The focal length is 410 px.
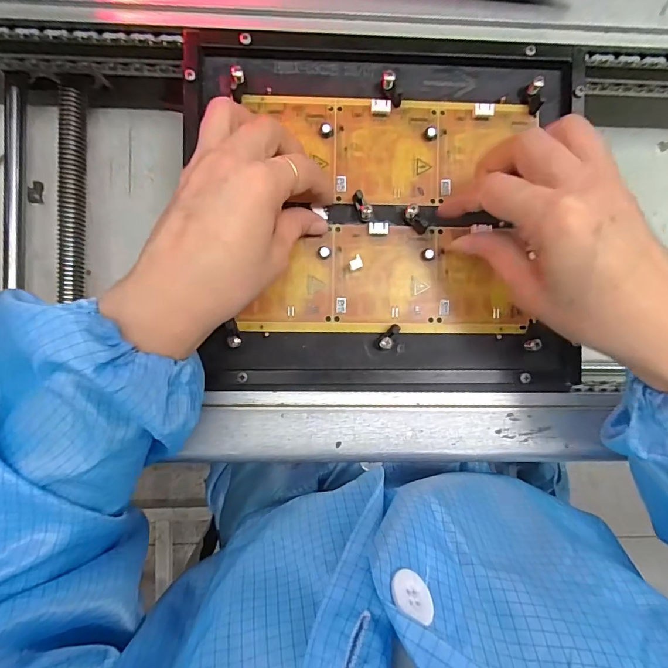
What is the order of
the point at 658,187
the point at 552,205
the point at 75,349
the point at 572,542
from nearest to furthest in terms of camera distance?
the point at 75,349
the point at 552,205
the point at 572,542
the point at 658,187

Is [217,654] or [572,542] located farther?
[572,542]

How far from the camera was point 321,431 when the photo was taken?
0.914 feet

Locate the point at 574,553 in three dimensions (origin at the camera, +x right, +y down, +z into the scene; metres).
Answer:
(0.122, 0.111, 0.209)

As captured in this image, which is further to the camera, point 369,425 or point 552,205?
point 369,425

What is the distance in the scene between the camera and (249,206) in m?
0.201

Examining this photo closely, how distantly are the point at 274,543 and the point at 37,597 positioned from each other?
4.37 inches

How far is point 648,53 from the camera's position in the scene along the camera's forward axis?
29.5 centimetres

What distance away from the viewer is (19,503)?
0.626ft

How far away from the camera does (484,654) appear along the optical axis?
0.524ft

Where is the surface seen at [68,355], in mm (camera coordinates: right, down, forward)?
(-108, 9, 168)

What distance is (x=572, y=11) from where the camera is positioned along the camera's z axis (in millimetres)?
278

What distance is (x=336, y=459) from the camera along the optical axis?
28.1cm

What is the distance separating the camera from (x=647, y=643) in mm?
173

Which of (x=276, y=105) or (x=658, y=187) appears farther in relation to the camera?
(x=658, y=187)

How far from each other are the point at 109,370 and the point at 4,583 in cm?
11.3

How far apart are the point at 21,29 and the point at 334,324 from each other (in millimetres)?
283

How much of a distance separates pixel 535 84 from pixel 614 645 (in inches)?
12.35

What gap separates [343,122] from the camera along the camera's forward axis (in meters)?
0.282

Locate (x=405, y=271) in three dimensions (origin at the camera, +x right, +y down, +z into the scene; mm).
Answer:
(49, -43, 286)

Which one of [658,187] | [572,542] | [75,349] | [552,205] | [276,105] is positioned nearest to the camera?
[75,349]

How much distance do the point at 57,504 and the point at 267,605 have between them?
0.361ft

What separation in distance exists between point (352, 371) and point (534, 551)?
0.477 ft
